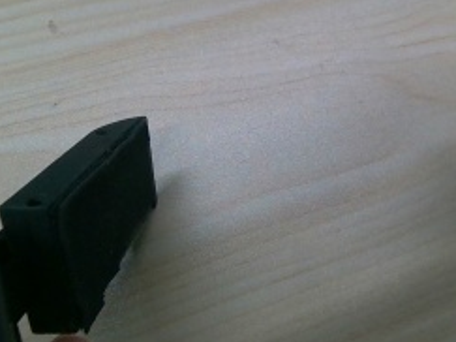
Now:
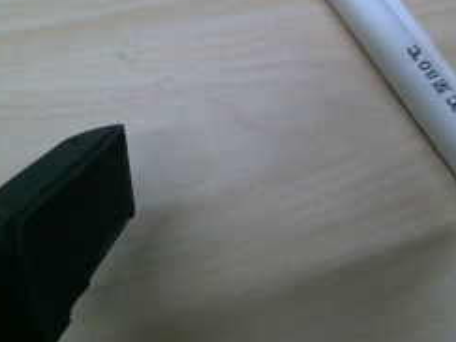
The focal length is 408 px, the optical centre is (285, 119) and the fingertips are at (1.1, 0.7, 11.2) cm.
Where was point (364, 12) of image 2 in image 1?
out of view
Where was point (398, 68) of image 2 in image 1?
out of view
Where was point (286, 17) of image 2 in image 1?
out of view
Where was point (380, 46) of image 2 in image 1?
out of view
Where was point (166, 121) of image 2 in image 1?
[337, 99]
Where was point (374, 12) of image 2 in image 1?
out of view
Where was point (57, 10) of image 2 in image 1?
[204, 5]
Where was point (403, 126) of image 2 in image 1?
out of view
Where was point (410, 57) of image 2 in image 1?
out of view
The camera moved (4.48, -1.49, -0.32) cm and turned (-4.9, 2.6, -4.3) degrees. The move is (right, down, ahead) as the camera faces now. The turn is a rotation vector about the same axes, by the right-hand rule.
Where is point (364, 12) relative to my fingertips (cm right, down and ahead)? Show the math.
Match in image 1: out of view, so can't triangulate
Depth ≈ 12.7 cm
Right of the camera = (x - centre x) × depth / focal length = (364 - 285) × 12.7 / 408 = 2.5 cm
Down from the camera = (y - centre y) × depth / focal length = (12 - 119) × 12.7 / 408 = -3.3 cm
Offset = (right, down, depth) - fingertips = (2.5, -3.3, 12.7) - (1.1, 0.7, 11.2) = (1.4, -4.0, 1.5) cm
Is that point where the fingertips would close? no
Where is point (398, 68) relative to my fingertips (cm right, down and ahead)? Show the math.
Match in image 1: out of view, so can't triangulate
Depth ≈ 12.1 cm
Right of the camera = (x - centre x) × depth / focal length = (398 - 285) × 12.1 / 408 = 3.4 cm
Down from the camera = (y - centre y) × depth / focal length = (68 - 119) × 12.1 / 408 = -1.5 cm
Offset = (right, down, depth) - fingertips = (3.4, -1.5, 12.1) - (1.1, 0.7, 11.2) = (2.3, -2.2, 0.9) cm
Is that point where the fingertips would close? no
